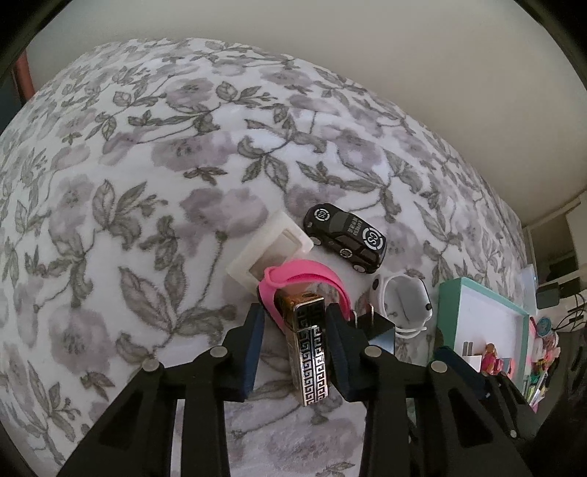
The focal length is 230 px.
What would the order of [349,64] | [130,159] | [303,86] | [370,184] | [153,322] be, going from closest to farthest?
1. [153,322]
2. [130,159]
3. [370,184]
4. [303,86]
5. [349,64]

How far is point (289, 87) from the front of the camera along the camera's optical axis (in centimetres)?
24.4

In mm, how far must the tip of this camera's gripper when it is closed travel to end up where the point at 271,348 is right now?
39

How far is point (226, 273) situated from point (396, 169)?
0.704 feet

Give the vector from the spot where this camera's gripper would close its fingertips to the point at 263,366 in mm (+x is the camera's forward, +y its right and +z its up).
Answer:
(11, -20, -45)

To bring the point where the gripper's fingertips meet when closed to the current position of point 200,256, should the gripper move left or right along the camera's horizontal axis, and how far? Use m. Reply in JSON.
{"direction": "left", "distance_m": 0.066}

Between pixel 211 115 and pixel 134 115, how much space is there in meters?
0.098

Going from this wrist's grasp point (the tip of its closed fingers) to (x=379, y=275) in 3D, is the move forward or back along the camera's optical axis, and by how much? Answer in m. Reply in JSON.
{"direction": "forward", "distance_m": 0.042}

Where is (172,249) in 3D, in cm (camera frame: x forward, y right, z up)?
(14.9, -8.8, 0.2)

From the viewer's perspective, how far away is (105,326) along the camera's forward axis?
11.5 cm

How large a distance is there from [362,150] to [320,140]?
49 mm

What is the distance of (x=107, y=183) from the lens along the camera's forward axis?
0.470 ft

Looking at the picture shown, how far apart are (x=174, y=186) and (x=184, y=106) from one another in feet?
0.383

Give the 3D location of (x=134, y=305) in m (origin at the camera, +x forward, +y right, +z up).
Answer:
(0.128, -0.112, -0.038)

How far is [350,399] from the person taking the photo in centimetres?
6.6

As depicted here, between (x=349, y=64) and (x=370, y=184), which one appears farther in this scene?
(x=349, y=64)

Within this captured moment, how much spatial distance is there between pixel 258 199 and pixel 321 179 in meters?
0.064

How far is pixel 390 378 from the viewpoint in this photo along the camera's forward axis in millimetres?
63

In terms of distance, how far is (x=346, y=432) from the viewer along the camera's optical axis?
0.137 metres

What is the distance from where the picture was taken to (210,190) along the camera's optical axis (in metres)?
0.170

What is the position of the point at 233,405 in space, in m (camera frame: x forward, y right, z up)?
(0.127, -0.041, -0.106)

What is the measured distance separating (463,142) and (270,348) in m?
0.519

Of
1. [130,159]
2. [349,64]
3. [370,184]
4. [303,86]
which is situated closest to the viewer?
[130,159]

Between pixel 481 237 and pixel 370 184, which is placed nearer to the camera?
pixel 370 184

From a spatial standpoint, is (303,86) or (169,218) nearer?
(169,218)

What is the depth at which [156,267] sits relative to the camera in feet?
0.463

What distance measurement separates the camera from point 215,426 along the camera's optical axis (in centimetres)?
4.5
